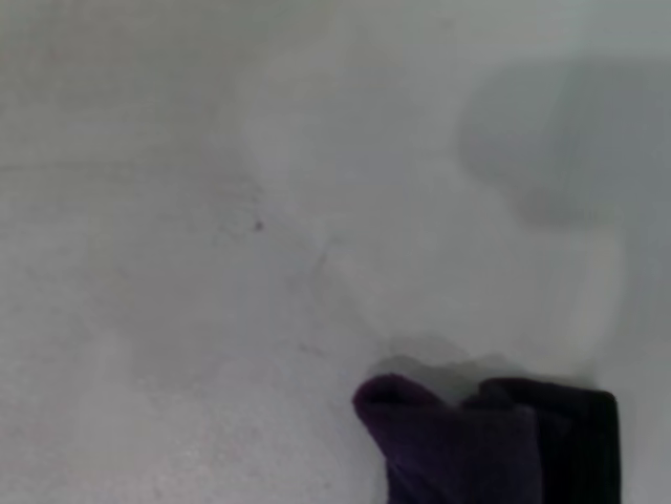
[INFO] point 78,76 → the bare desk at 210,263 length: 8 centimetres
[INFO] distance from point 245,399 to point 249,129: 9 centimetres
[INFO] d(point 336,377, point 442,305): 4 centimetres
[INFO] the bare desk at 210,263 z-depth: 21 centimetres
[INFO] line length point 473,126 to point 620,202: 6 centimetres
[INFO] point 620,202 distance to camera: 23 centimetres
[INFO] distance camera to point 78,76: 22 centimetres
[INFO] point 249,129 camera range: 22 centimetres
